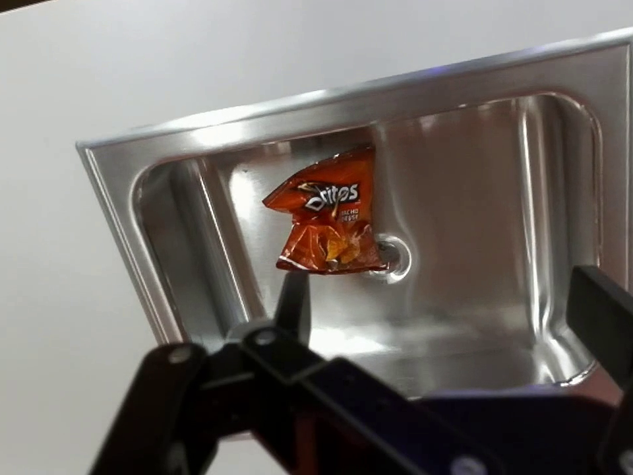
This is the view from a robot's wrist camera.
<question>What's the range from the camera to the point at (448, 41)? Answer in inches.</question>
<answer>14.6 inches</answer>
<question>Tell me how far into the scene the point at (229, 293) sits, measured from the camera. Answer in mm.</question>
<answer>588 millimetres</answer>
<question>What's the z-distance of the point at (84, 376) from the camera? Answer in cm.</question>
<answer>58.0 centimetres</answer>
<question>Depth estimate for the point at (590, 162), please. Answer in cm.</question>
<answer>40.0 centimetres</answer>
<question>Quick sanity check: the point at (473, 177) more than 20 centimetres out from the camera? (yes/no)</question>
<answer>Yes</answer>
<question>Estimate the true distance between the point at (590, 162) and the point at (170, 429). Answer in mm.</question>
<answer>419 millimetres</answer>
